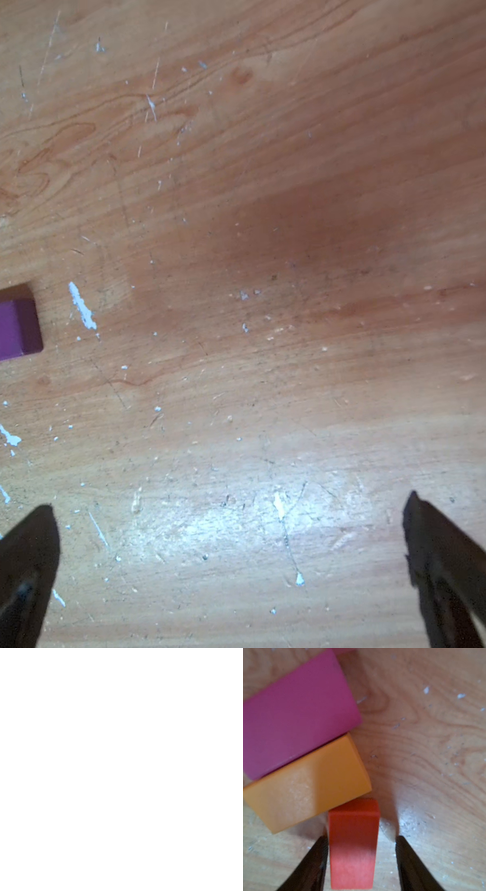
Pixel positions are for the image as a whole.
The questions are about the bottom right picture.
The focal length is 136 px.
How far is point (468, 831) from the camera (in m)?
0.098
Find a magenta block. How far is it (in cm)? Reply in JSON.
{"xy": [285, 715], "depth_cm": 5.7}
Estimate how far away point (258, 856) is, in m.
0.098
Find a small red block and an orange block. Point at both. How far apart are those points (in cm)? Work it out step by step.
Small red block: at (353, 843), depth ~ 8.0 cm
Orange block: at (307, 782), depth ~ 6.7 cm
Offset across the image ~ 4.1 cm
Depth offset = 8.0 - 6.7 = 1.3 cm
Distance = sqrt(offset across the image**2 + depth offset**2) = sqrt(4.1**2 + 1.3**2) = 4.3 cm
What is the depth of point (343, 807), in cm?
7.7
